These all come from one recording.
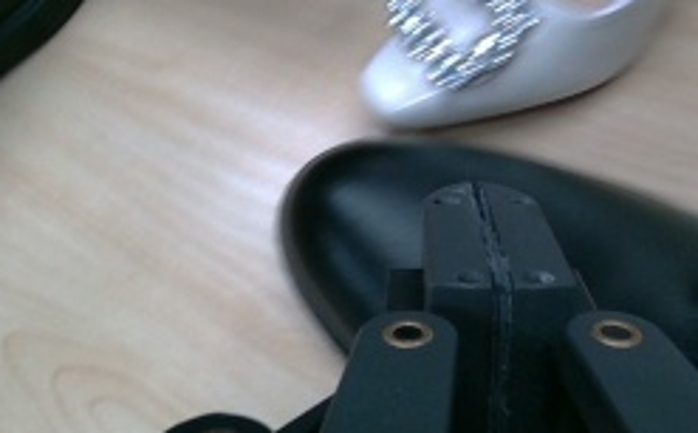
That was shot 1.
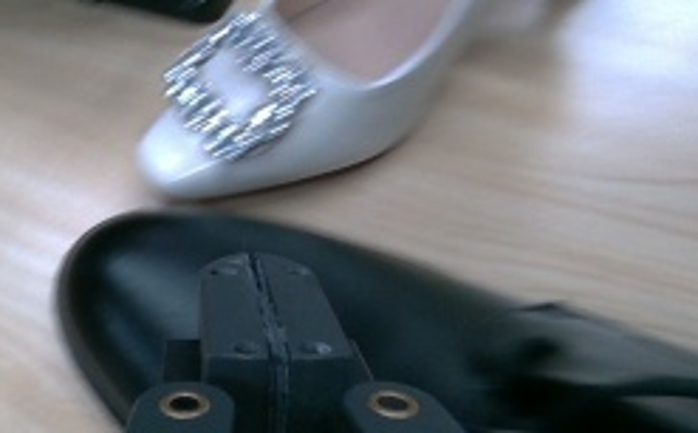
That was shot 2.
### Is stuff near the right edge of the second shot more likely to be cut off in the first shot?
yes

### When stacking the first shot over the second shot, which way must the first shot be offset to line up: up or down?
down

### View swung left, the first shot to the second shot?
no

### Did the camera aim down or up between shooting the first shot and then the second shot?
up

